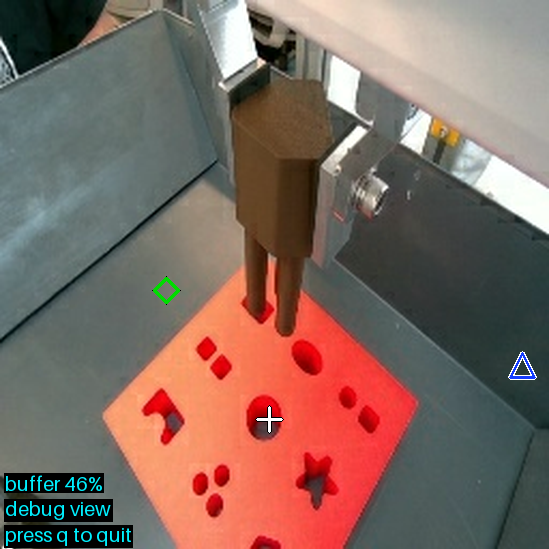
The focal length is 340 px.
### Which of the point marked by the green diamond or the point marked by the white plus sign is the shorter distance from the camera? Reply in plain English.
The point marked by the white plus sign is in front.

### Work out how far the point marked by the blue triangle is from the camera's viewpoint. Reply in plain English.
Around 13.8 inches.

